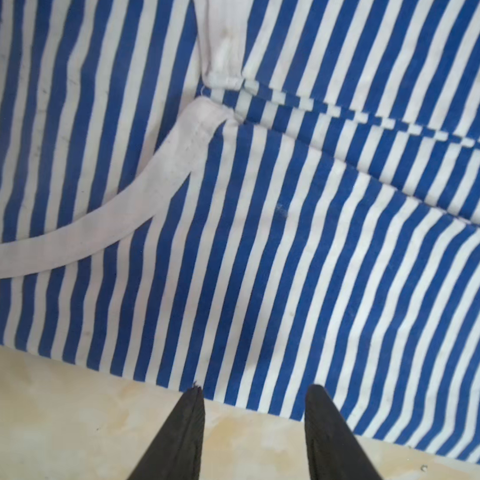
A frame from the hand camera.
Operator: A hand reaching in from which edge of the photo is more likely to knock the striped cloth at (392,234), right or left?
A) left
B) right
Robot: B) right
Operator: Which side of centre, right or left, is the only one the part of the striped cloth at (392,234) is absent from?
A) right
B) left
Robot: B) left
